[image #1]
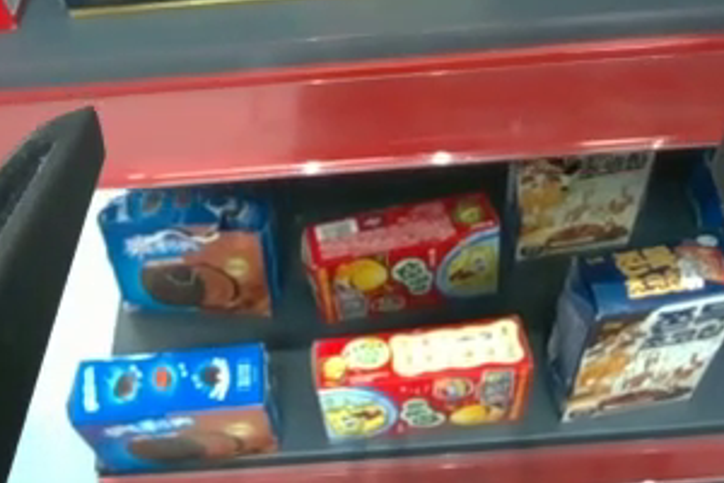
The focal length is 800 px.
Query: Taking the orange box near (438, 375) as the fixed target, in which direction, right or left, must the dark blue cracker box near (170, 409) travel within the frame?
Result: Right.
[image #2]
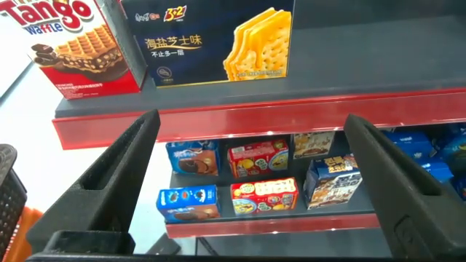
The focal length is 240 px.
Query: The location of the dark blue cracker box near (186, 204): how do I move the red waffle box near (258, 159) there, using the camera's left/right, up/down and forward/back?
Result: 159 mm to the left, 92 mm down and 56 mm back.
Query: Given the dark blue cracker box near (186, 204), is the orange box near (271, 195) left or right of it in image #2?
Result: Right.
